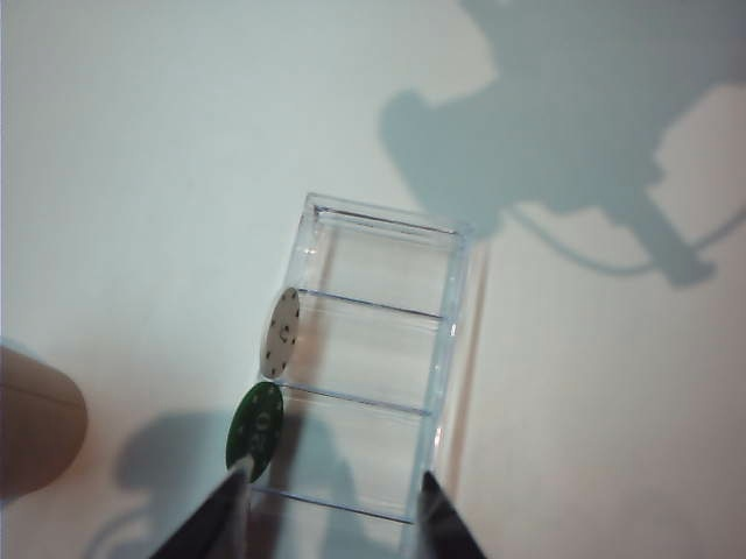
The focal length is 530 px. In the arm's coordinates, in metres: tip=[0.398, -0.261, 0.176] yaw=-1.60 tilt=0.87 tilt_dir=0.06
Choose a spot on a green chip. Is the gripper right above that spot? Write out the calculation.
Green chip: at (254, 430)
Spot straight below the gripper: (387, 485)
Offset right in the picture: about -0.049 m
Offset up in the picture: about 0.019 m
Picture right, in the arm's axes = (cos(yaw), sin(yaw)) = (cos(-1.60), sin(-1.60)) = (-0.029, -1.000)
Picture up, in the arm's axes = (-sin(yaw), cos(yaw)) = (1.000, -0.029)
Move = offset right * picture right + offset up * picture up = -0.049 * (-0.029, -1.000) + 0.019 * (1.000, -0.029) = (0.020, 0.048) m
Target = tip + move = (0.398, -0.261) + (0.020, 0.048) = (0.418, -0.213) m
Distance to move = sqrt(0.020^2 + 0.048^2) = 0.052 m
Lined up (within 0.02 m)? 0.052 >= 0.02, so no
